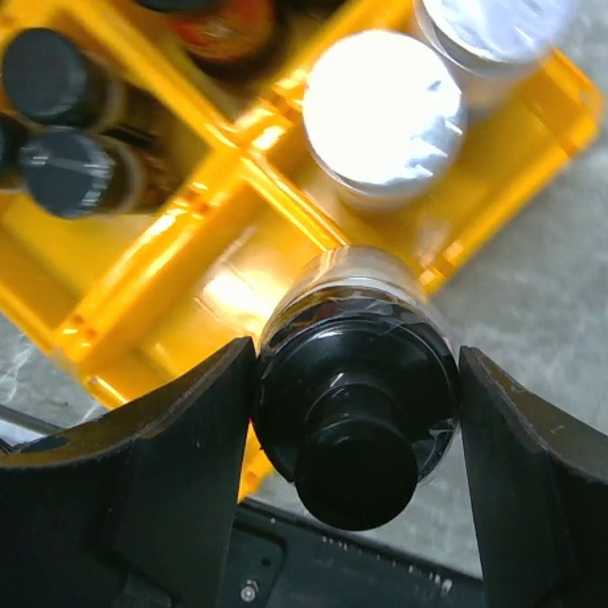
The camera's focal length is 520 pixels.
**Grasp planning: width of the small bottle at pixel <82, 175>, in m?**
about 0.035 m

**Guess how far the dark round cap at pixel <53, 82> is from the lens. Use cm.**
about 22.3 cm

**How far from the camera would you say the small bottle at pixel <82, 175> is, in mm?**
about 226 mm

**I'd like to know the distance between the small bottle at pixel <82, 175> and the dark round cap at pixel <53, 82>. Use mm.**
about 41 mm

